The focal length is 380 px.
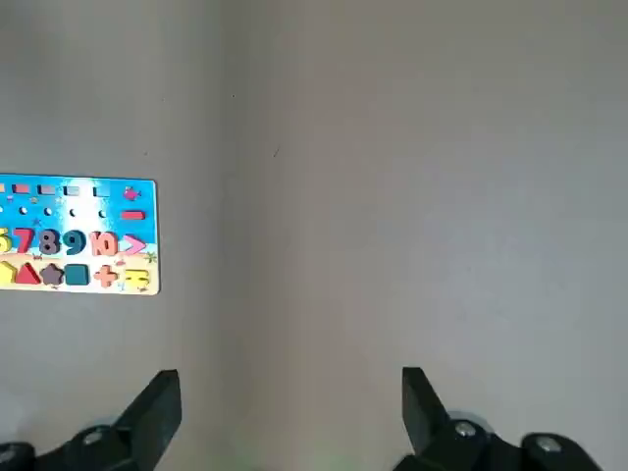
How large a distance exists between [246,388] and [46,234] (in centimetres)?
39.3

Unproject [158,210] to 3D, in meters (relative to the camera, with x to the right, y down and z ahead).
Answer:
(-0.237, -0.041, 0.573)

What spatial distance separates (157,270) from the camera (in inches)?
23.09

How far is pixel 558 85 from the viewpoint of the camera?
53.2 cm

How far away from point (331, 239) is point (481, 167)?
9.61 inches

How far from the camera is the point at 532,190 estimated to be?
0.557 m

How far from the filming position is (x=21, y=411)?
2.073 feet

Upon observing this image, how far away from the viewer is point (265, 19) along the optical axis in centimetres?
52.4

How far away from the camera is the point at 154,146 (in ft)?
1.827

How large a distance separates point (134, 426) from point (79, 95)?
58.6 cm

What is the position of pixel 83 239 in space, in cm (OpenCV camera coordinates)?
(-35.5, 0.4, 57.8)

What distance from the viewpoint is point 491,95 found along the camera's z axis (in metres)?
0.536

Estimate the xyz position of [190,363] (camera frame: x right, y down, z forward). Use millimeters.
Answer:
(-202, 205, 613)

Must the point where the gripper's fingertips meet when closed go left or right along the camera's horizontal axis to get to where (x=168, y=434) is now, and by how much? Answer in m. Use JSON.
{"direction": "left", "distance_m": 0.041}

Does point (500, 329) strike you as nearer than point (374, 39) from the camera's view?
No

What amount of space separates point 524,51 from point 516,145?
0.421 feet

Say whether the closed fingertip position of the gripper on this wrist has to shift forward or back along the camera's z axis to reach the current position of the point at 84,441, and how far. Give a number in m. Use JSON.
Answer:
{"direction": "back", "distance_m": 0.061}

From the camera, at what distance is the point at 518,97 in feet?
1.756

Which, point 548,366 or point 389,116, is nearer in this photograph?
point 389,116

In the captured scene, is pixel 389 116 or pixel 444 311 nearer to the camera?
pixel 389 116

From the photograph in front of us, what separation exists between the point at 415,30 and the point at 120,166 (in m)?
0.468

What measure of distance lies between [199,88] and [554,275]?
0.599 meters

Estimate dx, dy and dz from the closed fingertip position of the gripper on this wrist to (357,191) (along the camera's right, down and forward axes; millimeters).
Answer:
(71, -122, 408)

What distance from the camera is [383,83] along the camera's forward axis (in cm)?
53.7

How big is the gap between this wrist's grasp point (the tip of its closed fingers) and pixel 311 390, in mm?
501
